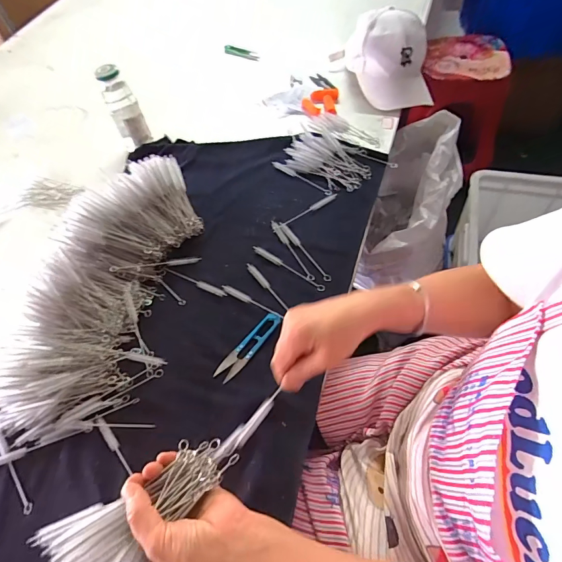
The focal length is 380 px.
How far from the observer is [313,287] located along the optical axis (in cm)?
58.3

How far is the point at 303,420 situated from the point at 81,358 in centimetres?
30.3

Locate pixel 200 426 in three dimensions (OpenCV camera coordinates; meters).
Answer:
(-0.101, 0.181, 0.478)

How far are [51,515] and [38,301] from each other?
26.3 centimetres

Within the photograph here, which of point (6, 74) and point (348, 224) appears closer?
point (348, 224)

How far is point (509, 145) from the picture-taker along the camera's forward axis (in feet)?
4.67

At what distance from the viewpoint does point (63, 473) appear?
0.45 m

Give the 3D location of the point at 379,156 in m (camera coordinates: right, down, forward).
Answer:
(0.184, -0.232, 0.713)

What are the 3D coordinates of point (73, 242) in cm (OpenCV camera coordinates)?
(-30.0, -5.5, 55.6)

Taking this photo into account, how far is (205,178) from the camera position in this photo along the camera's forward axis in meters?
0.73

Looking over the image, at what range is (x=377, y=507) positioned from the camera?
1.555 feet

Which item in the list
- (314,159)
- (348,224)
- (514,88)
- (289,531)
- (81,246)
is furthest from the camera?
(514,88)

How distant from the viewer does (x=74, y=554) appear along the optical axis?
31.0cm

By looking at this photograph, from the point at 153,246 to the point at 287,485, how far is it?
15.33 inches

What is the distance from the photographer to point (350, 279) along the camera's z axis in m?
0.59

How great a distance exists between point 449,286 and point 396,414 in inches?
7.78

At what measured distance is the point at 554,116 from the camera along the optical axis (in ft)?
4.42

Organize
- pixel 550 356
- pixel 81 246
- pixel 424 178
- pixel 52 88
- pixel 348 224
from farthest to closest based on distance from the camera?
pixel 52 88
pixel 424 178
pixel 348 224
pixel 81 246
pixel 550 356

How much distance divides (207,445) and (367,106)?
72.9cm

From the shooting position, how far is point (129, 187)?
0.61 meters

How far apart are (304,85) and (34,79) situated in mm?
714

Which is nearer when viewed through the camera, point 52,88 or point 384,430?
point 384,430

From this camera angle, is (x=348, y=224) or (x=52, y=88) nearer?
(x=348, y=224)
